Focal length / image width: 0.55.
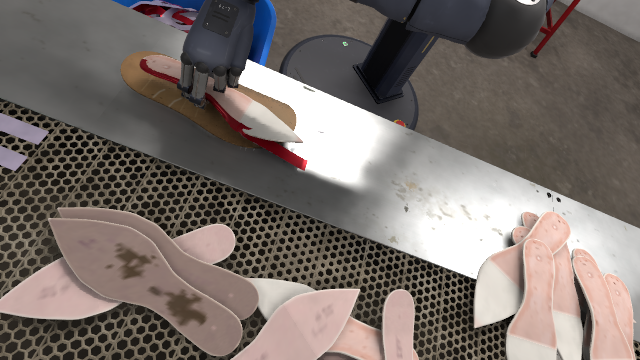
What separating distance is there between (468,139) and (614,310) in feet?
4.098

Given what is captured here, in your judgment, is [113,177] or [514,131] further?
[514,131]

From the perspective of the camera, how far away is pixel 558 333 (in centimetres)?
54.3

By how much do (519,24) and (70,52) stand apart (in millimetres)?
598

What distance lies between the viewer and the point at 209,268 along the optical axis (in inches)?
17.37

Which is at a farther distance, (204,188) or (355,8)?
(355,8)

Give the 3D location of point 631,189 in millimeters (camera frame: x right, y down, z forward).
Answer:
(1657, 51, 1922)

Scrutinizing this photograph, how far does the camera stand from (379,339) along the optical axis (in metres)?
0.457

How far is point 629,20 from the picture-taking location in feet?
8.718

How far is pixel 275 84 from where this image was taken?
0.614 m

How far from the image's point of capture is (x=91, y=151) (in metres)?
0.538

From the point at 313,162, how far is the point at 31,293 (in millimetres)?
378

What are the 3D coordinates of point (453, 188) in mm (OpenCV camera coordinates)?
(232, 15, 628)

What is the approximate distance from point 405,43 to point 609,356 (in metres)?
0.894

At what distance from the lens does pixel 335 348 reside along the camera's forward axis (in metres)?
0.438

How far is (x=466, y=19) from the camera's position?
0.404m

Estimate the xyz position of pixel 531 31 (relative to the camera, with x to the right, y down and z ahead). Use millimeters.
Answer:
(236, -166, 404)

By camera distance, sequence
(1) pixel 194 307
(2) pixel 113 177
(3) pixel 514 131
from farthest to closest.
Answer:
(3) pixel 514 131 → (2) pixel 113 177 → (1) pixel 194 307

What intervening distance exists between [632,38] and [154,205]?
11.851 feet

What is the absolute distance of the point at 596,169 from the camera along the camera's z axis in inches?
75.19

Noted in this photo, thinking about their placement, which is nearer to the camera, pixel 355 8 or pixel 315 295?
pixel 315 295

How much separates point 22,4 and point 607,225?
42.30 inches

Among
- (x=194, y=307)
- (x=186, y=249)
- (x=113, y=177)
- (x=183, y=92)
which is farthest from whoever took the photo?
(x=113, y=177)
